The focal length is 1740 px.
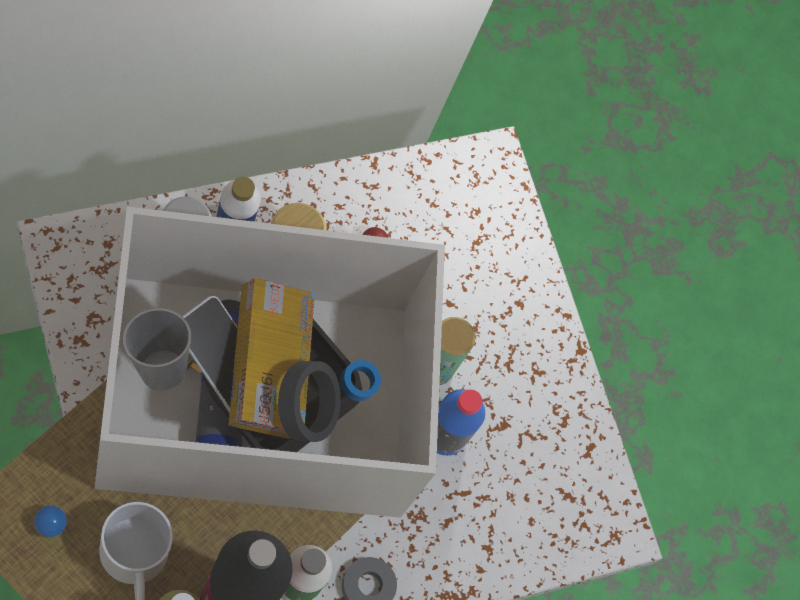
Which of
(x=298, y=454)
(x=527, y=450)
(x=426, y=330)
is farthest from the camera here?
(x=527, y=450)

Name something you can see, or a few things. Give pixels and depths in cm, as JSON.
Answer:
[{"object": "box", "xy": [268, 352], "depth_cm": 214.9}]

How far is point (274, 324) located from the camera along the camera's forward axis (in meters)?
2.164

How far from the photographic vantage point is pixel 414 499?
2.210m

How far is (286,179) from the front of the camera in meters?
2.440

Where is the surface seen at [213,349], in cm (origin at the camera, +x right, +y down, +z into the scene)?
(-23.2, 6.2, 216.8)

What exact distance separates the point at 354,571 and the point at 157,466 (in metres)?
0.302

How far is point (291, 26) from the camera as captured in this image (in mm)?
2439

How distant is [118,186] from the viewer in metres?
2.777

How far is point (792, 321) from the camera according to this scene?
11.749 feet

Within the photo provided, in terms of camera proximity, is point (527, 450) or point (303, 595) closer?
point (303, 595)

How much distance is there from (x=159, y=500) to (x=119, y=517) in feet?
0.223

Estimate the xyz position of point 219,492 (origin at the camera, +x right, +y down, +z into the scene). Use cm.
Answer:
(-23.0, 24.5, 222.2)

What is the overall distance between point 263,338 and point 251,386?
6.5 cm

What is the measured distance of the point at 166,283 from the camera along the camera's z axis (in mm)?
2348

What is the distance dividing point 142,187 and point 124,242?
2.288 feet

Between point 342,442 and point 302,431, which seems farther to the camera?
point 342,442

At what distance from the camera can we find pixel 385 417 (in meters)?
2.339
